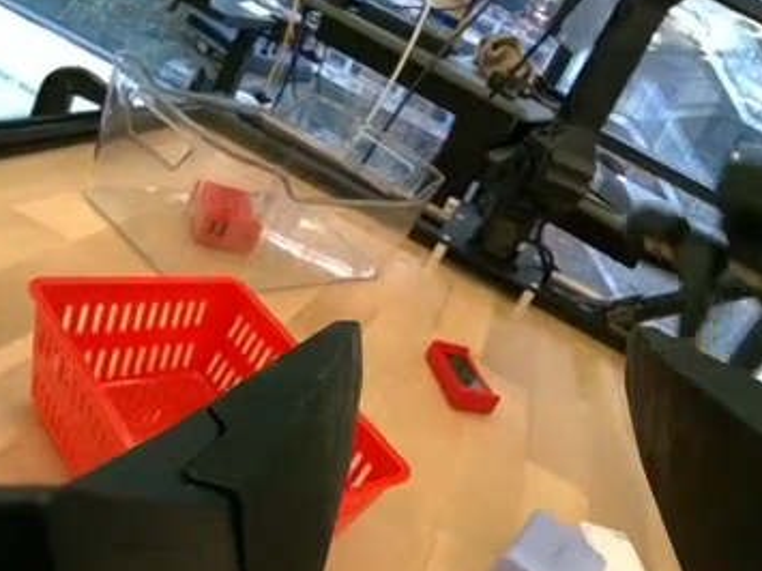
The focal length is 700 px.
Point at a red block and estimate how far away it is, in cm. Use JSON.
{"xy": [471, 396], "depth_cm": 49.5}
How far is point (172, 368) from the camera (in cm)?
36.6
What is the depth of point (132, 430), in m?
0.327
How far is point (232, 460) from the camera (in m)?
0.063
